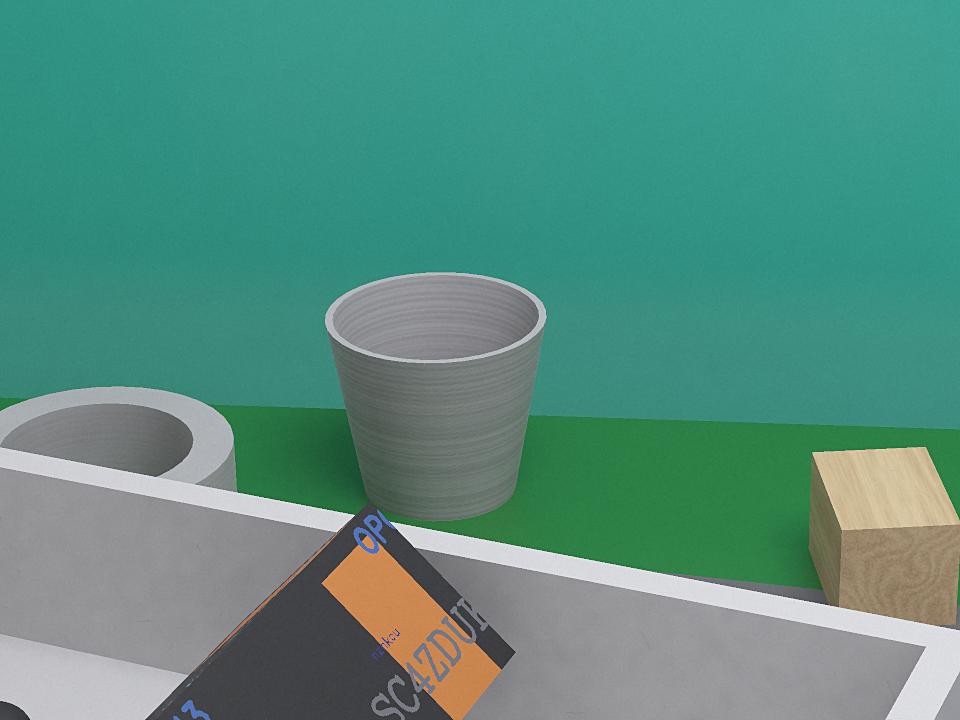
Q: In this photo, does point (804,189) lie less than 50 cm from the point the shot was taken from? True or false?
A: false
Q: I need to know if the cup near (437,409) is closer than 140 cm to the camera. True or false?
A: true
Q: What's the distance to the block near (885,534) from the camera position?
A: 106.7 cm
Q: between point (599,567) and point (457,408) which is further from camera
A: point (457,408)
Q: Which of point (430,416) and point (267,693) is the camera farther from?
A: point (430,416)
